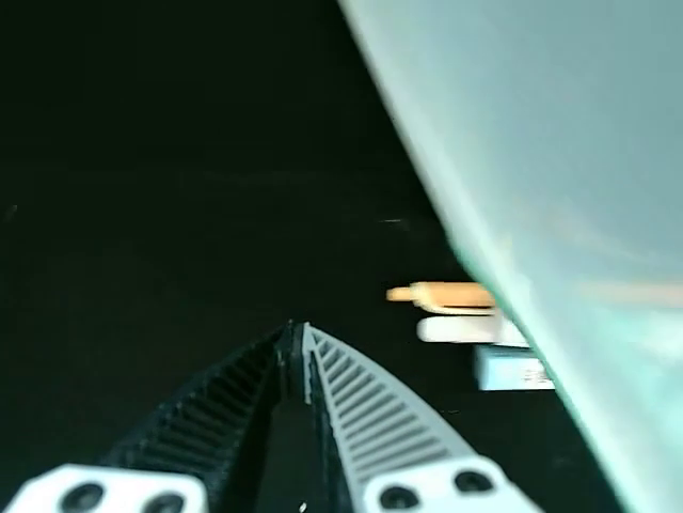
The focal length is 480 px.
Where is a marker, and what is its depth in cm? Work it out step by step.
Location: (464, 330)
Opposite edges: (416, 325), (518, 330)
Size in pixels = √((518 − 416)² + (330 − 325)²) = 102 px
Physical size ≈ 4.7 cm
Distance = focal length × physical size / size in pixels = 480 × 4.7 / 102 = 22.1 cm
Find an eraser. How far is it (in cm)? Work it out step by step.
Location: (512, 370)
Opposite edges: (474, 368), (543, 368)
Size in pixels = 543 − 474 = 69 px
Physical size ≈ 3.2 cm
Distance = focal length × physical size / size in pixels = 480 × 3.2 / 69 = 22.3 cm
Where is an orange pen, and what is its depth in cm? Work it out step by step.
Location: (448, 294)
Opposite edges: (386, 296), (494, 299)
Size in pixels = √((494 − 386)² + (299 − 296)²) = 108 px
Physical size ≈ 4.9 cm
Distance = focal length × physical size / size in pixels = 480 × 4.9 / 108 = 21.8 cm
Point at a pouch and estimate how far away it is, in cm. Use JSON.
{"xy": [555, 160], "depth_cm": 20.6}
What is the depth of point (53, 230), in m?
0.22
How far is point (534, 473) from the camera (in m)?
0.25
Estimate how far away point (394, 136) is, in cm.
20.4
